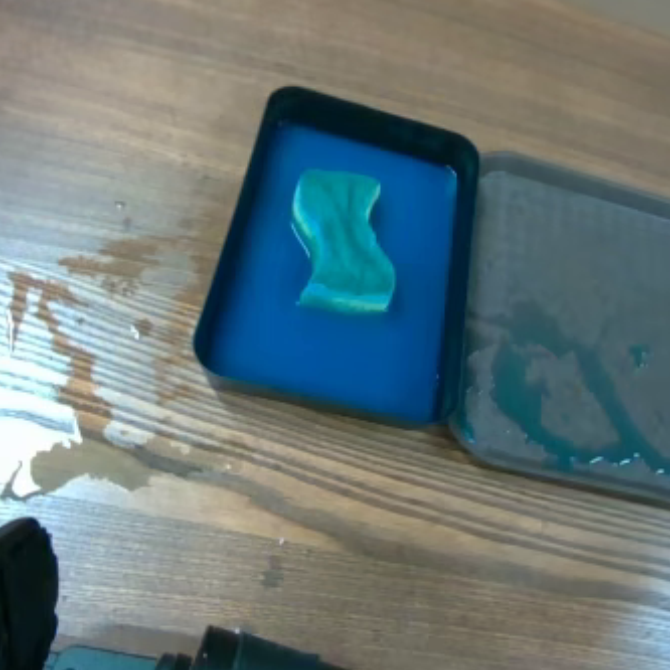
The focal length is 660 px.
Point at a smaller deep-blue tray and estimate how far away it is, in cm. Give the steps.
Pixel: (373, 367)
Opposite edges: (230, 230), (467, 282)
Apparent span = sqrt((467 - 230)**2 + (282 - 230)**2) = 243 px
Actual span ~ 19.1 cm
Depth = focal length * actual span / apparent span = 660 * 19.1 / 243 = 51.9 cm
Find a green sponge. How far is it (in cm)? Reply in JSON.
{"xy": [351, 280], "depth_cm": 48.7}
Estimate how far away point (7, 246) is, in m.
0.466
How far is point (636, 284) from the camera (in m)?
0.591
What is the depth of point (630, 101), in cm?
71.0
